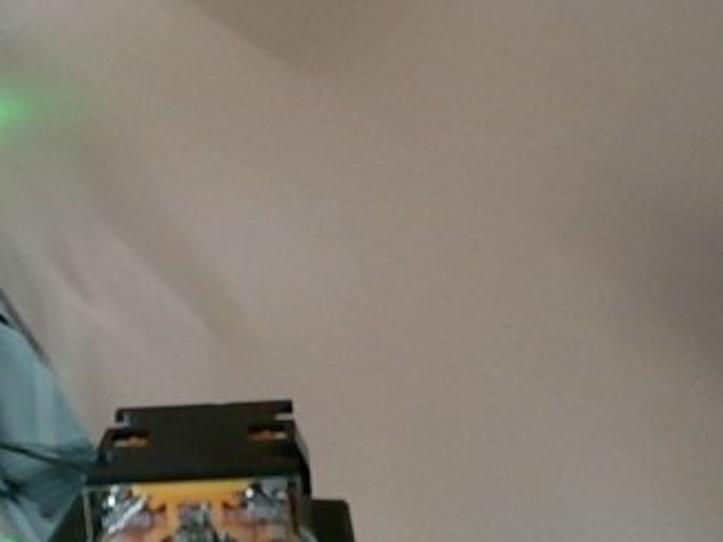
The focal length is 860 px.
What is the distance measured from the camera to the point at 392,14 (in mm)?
401

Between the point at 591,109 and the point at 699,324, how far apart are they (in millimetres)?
93

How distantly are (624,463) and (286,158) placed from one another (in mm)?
243

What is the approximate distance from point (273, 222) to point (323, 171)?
6.8cm

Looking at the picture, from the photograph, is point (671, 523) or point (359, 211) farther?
point (359, 211)

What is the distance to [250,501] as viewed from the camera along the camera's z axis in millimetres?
129

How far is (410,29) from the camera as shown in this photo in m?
0.397

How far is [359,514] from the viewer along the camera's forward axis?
0.575 m

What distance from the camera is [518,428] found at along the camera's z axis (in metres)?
0.440

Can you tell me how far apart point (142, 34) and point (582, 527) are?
40.5 centimetres

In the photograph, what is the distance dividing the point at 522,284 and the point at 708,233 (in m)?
0.093

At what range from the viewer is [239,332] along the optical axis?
0.609 meters

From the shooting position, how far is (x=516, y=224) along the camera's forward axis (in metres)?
0.394

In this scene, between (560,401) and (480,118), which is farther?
(560,401)

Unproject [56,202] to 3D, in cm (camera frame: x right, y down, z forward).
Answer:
(-28.6, -6.4, 77.6)

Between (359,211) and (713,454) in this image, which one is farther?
(359,211)

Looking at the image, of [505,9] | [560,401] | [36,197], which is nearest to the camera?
[505,9]

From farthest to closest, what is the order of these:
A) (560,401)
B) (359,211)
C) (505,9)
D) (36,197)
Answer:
(36,197) → (359,211) → (560,401) → (505,9)

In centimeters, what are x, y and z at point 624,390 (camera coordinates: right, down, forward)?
(11.2, 5.1, 38.4)

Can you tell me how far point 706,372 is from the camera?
13.91 inches

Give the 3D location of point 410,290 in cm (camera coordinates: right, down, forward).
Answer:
(2.5, 1.0, 46.2)

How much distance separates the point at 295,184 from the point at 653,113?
8.92 inches

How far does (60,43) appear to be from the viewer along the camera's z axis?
25.96 inches
